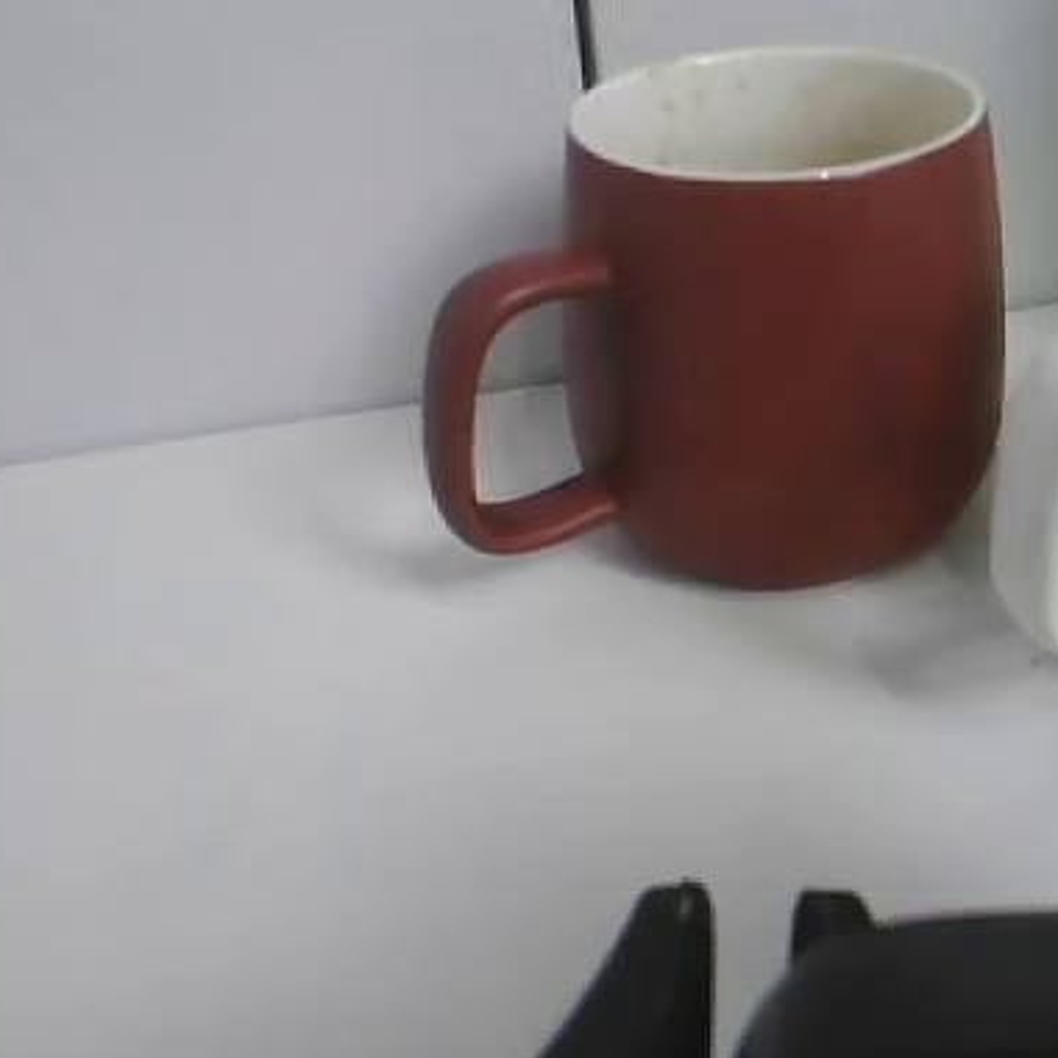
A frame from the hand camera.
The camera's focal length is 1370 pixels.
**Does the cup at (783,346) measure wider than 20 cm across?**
Nope.

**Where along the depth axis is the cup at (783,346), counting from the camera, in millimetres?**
235 mm or so.

